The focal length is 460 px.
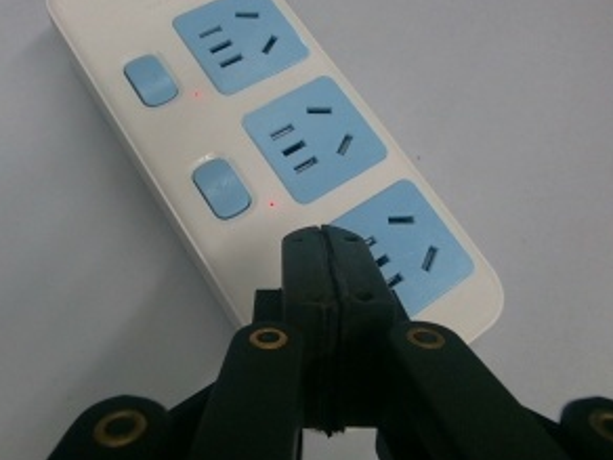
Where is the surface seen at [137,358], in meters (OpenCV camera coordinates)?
(-0.053, 0.040, 0.138)

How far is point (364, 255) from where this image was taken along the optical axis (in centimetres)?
9.2

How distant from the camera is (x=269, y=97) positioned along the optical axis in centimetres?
14.1

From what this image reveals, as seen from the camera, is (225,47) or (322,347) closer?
(322,347)

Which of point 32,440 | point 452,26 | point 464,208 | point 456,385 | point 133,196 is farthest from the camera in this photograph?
point 452,26

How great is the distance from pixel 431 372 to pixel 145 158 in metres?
0.100

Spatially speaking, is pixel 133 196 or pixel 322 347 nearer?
pixel 322 347

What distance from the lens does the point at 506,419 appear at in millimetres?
56

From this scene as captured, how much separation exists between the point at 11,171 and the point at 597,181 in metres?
0.221

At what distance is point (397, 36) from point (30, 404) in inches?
7.54

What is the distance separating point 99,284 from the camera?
0.143 meters

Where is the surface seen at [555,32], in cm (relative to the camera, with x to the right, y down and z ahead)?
(11.1, -8.9, 21.2)

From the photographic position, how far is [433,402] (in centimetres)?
5.9

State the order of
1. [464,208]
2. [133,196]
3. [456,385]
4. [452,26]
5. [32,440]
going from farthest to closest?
[452,26] → [464,208] → [133,196] → [32,440] → [456,385]

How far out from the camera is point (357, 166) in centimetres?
13.9

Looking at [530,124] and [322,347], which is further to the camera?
[530,124]

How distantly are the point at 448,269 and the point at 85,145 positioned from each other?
12.8cm

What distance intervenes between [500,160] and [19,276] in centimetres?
17.9

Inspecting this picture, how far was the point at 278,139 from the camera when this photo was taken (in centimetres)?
13.7

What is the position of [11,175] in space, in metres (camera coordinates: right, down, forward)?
(-0.100, -0.019, 0.148)

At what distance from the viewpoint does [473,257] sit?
137 mm

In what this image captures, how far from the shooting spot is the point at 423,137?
18.2cm

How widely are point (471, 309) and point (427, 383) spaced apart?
0.075 meters
